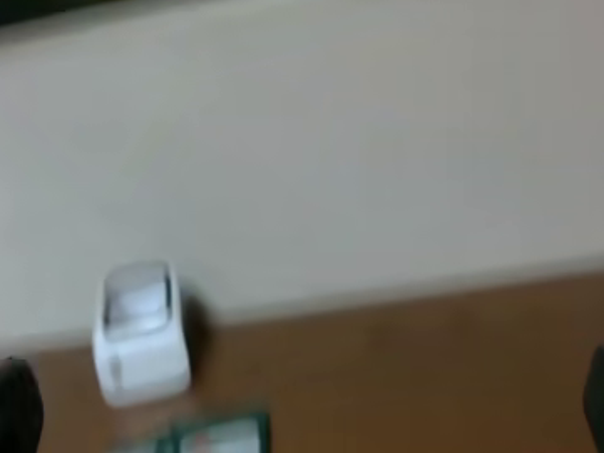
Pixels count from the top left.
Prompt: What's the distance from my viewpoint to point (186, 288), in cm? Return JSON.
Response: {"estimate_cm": 65.0}

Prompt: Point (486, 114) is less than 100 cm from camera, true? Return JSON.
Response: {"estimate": true}

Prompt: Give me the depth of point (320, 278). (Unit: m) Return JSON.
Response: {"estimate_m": 0.635}

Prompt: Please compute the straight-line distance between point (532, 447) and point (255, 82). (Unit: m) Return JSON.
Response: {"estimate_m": 0.414}

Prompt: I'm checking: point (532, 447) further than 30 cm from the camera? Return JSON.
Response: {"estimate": true}

